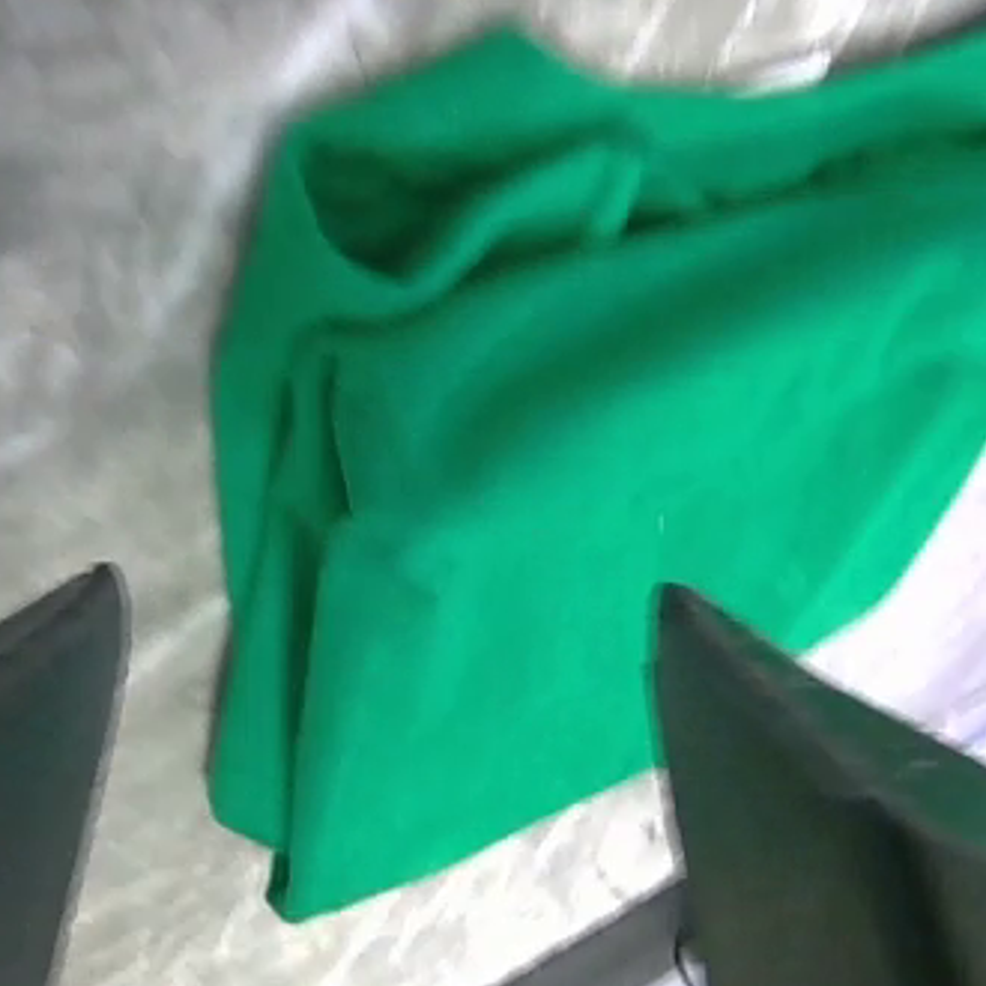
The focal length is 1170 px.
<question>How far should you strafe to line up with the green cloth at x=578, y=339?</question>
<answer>3.2 cm to the right.</answer>
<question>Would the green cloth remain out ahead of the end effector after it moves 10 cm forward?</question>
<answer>No.</answer>
